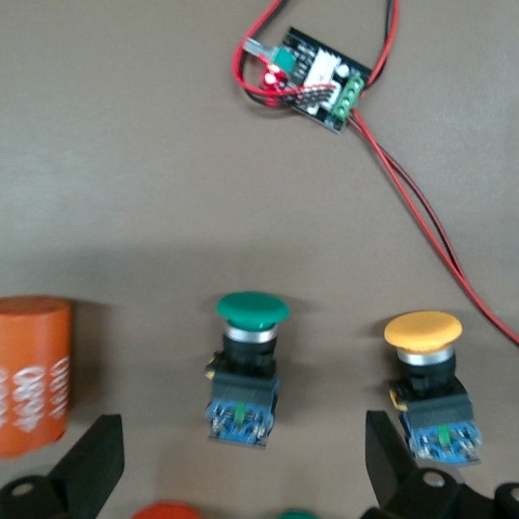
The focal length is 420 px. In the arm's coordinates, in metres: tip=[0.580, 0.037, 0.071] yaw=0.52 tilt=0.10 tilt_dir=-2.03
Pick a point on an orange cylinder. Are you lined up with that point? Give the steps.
Orange cylinder: pixel (22, 376)
Where the gripper would land: (262, 367)
Gap right in the image ≈ -0.127 m
Gap up in the image ≈ -0.002 m
Image right, in the arm's axes = (cos(yaw), sin(yaw)) = (cos(0.52), sin(0.52)) = (0.868, 0.497)
Image up, in the arm's axes = (-sin(yaw), cos(yaw)) = (-0.497, 0.868)
Move = gap right × image right + gap up × image up = -0.127 × (0.868, 0.497) + (-0.002) × (-0.497, 0.868) = (-0.109, -0.065) m
Goal = tip + move = (0.580, 0.037) + (-0.109, -0.065) = (0.471, -0.028) m
Length of the move = √((-0.109)² + (-0.065)²) = 0.127 m
Lined up (within 0.02 m)? 0.127 ≥ 0.02, so no
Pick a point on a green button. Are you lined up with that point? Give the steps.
Green button: pixel (245, 372)
Where the gripper would land: (262, 367)
Gap right in the image ≈ -0.009 m
Gap up in the image ≈ -0.003 m
Image right, in the arm's axes = (cos(yaw), sin(yaw)) = (cos(0.52), sin(0.52)) = (0.868, 0.497)
Image up, in the arm's axes = (-sin(yaw), cos(yaw)) = (-0.497, 0.868)
Move = gap right × image right + gap up × image up = -0.009 × (0.868, 0.497) + (-0.003) × (-0.497, 0.868) = (-0.006, -0.007) m
Goal = tip + move = (0.580, 0.037) + (-0.006, -0.007) = (0.574, 0.030) m
Length of the move = √((-0.006)² + (-0.007)²) = 0.009 m
Lined up (within 0.02 m)? 0.009 < 0.02, so yes
